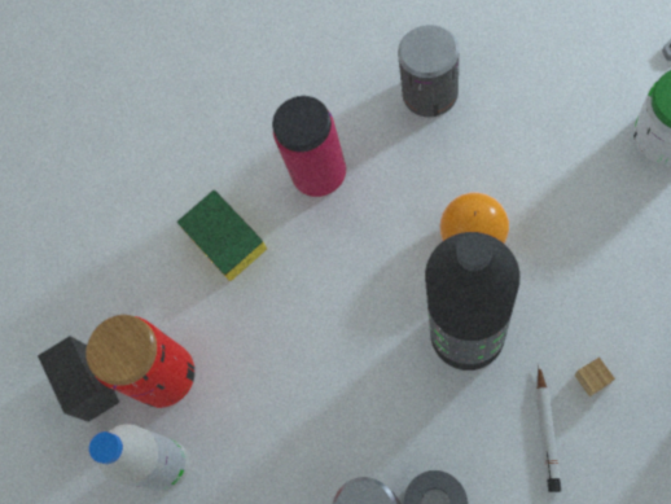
(1) distance from camera to the block @ x=595, y=376? Roughly is fine.
Solution: About 94 cm.
(2) Tell me the distance between the camera and the bottle @ x=470, y=298. Roughly is fine.
Solution: About 75 cm.
(3) How much distance separates the camera from the can @ x=429, y=70? Roughly is fine.
Solution: About 100 cm.
(4) what's the real distance the spot at pixel x=463, y=204 to the sponge @ x=222, y=235
Roughly is fine.
Solution: About 30 cm.
(5) Find the depth of the sponge @ x=222, y=235. Roughly is fine.
Solution: About 105 cm.
